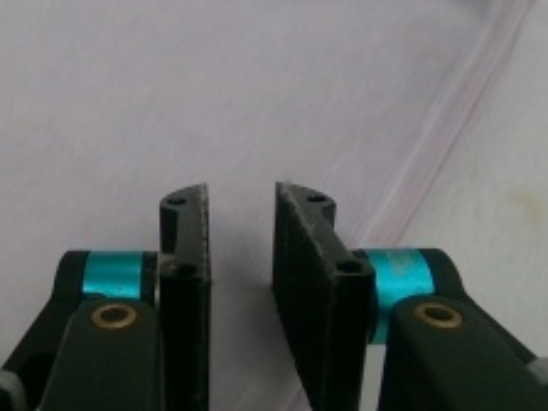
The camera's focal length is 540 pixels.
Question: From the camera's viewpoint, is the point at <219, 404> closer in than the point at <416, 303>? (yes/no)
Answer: no

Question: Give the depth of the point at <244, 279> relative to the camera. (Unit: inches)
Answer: approx. 5.1 inches

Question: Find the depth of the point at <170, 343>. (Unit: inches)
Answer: approx. 3.1 inches

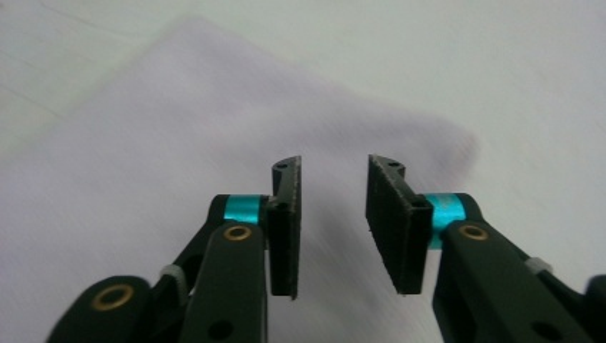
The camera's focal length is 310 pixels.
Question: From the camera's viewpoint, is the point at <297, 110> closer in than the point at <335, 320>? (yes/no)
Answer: no

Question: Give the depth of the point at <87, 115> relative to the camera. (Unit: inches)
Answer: approx. 7.8 inches

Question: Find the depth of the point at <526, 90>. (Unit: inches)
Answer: approx. 7.8 inches

